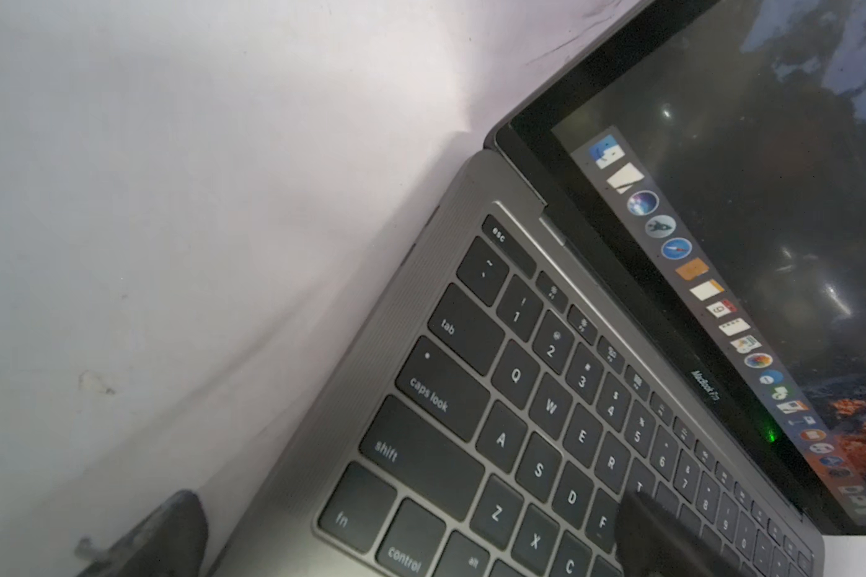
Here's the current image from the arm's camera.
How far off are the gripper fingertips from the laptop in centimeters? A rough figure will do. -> Approx. 15 cm
